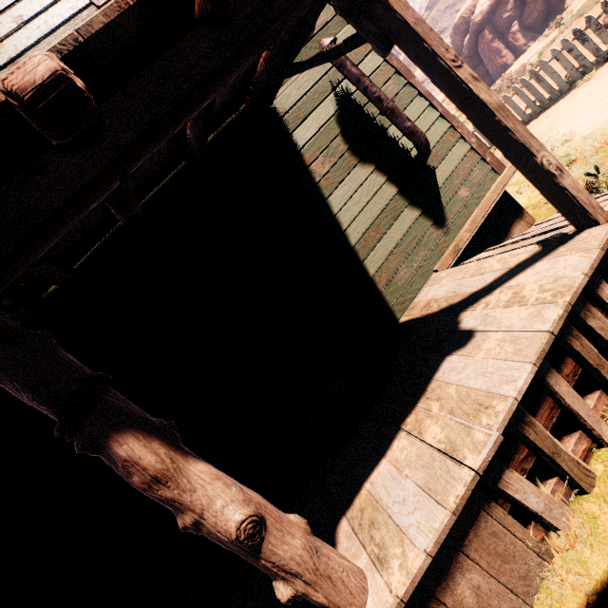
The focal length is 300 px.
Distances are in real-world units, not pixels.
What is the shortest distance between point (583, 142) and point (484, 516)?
19.9 feet

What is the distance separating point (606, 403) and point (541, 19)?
2587cm

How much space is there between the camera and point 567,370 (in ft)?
6.81

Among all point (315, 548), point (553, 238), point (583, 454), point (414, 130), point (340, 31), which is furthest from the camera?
point (340, 31)

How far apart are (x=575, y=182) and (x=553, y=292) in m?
0.86

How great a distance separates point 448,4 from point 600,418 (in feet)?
205

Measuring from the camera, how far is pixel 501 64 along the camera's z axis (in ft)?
63.2

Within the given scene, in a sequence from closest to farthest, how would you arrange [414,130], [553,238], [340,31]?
[553,238], [414,130], [340,31]

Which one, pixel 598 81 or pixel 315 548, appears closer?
pixel 315 548

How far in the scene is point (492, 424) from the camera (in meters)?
1.81

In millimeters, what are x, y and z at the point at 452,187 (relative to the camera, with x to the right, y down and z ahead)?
(2077, -1625, 4246)

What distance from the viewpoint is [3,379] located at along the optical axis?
1406mm

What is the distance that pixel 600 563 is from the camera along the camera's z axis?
1728 millimetres

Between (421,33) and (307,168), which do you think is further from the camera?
(307,168)

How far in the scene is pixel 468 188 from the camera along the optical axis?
4.31 metres

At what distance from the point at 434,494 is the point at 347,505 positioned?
788mm

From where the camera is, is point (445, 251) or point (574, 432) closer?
point (574, 432)

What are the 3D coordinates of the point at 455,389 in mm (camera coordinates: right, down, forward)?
(1121, 636, 2248)

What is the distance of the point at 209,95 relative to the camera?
1.59 meters

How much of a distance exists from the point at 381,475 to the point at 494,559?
758 millimetres

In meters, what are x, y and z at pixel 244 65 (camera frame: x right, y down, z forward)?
(-0.32, -1.30, 1.66)

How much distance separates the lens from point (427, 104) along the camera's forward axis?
4266mm

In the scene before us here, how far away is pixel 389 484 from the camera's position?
7.04ft
